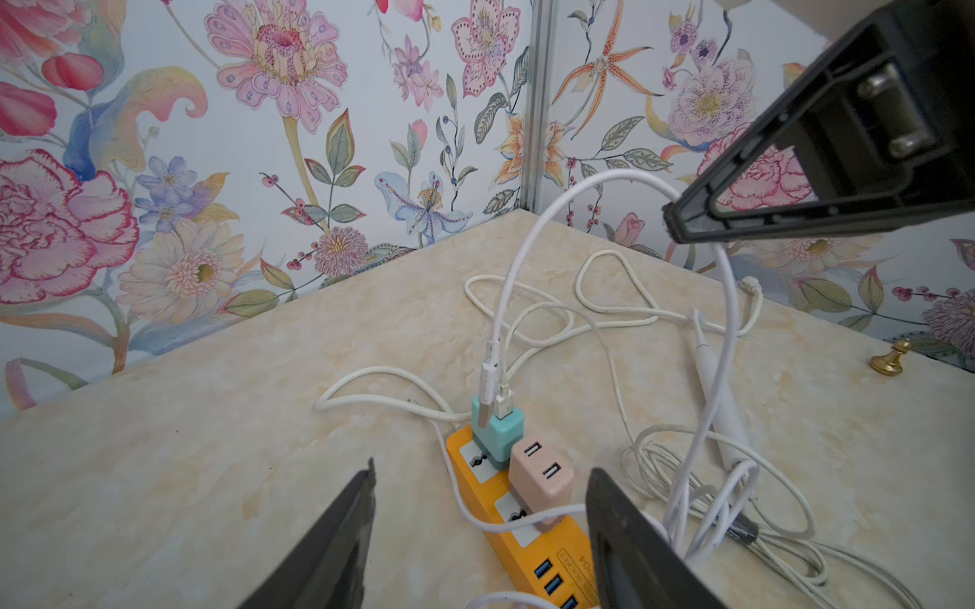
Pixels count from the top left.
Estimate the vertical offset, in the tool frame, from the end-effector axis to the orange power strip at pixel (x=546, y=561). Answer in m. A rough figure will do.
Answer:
Down: 0.14 metres
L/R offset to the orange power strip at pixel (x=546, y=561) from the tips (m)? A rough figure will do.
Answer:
Right: 0.04 metres
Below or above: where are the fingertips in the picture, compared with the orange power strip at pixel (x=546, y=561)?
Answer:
Above
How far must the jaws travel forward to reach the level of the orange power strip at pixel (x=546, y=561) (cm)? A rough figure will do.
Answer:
Approximately 6 centimetres
